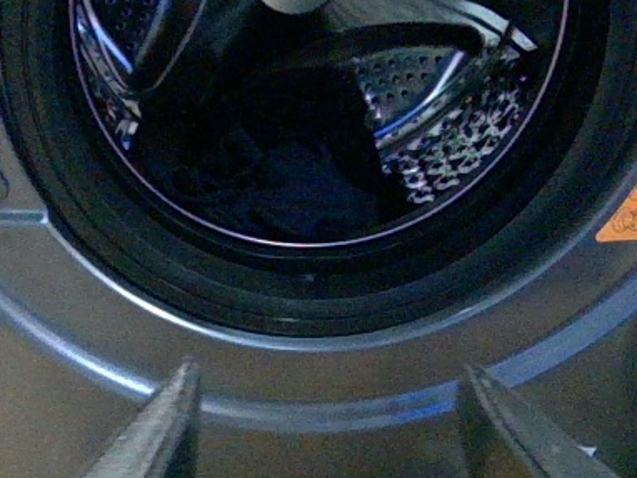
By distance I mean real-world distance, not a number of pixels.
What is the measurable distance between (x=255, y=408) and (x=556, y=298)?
23.3cm

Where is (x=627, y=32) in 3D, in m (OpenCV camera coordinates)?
(0.168, -0.113, 0.381)

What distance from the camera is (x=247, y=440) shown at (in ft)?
1.724

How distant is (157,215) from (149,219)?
20 mm

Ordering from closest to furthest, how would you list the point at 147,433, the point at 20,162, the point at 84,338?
1. the point at 147,433
2. the point at 20,162
3. the point at 84,338

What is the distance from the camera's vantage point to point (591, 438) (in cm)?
54.8

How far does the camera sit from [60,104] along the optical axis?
1.265 feet

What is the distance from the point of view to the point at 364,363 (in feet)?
1.628

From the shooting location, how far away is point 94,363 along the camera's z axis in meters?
0.471

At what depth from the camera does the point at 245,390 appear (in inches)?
19.84

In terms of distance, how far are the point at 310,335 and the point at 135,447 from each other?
41.8cm

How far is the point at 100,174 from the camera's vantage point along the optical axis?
1.417 ft

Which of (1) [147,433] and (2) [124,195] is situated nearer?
(1) [147,433]

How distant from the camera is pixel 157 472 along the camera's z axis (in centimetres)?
7.2

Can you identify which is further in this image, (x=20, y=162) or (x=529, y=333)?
(x=529, y=333)

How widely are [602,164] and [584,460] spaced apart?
37.9 centimetres

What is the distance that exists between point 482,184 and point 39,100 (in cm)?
30.8

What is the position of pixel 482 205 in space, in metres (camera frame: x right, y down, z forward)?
(0.117, -0.024, 0.490)

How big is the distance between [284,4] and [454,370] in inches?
18.23

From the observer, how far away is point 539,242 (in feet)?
1.503

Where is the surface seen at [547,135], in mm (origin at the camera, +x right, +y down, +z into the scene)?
(149, -67, 453)

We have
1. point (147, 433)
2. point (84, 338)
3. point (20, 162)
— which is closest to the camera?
point (147, 433)

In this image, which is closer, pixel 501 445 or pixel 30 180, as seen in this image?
pixel 501 445
